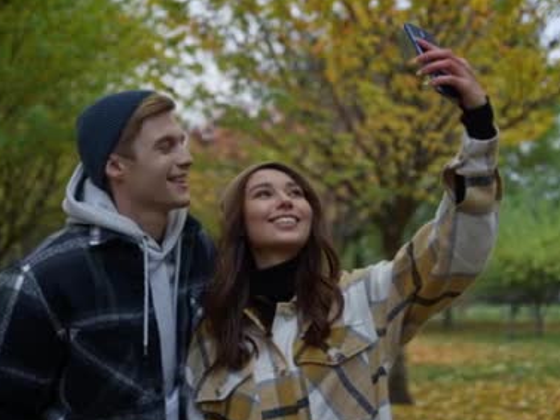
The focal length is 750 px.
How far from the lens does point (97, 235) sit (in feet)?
6.81

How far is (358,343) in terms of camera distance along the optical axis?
2045mm

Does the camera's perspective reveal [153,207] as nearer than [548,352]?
Yes

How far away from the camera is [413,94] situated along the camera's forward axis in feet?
24.9

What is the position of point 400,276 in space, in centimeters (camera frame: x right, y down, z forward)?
(34, 19, 212)

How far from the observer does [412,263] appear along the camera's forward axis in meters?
2.09

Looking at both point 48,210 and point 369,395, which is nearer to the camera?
point 369,395

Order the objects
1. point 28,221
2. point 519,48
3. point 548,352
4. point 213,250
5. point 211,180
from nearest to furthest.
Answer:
point 213,250
point 519,48
point 211,180
point 28,221
point 548,352

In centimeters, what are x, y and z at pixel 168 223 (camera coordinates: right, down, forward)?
(-33, 4, 225)

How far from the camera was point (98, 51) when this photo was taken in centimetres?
882

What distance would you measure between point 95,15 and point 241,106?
6.42ft

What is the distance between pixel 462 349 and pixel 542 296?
17.4 feet

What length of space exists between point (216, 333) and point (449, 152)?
6.40 metres

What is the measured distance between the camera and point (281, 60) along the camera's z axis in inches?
321

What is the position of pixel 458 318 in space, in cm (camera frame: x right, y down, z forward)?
(865, 526, 3608)

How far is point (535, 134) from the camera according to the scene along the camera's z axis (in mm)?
8186

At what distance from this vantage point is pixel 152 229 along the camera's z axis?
2191mm

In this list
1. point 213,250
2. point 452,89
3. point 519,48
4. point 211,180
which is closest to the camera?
point 452,89

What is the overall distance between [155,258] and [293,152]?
7029mm

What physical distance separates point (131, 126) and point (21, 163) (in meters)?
9.64

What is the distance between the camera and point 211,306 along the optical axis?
213 centimetres

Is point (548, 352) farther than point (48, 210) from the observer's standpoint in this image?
Yes

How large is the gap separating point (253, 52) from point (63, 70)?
215 centimetres
